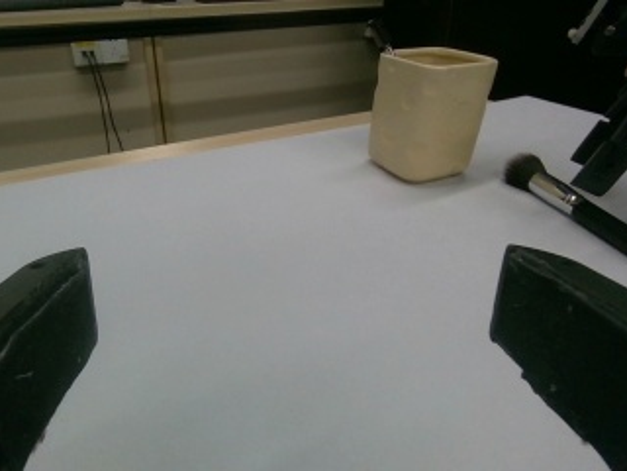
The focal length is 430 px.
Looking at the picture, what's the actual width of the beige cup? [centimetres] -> 9.8
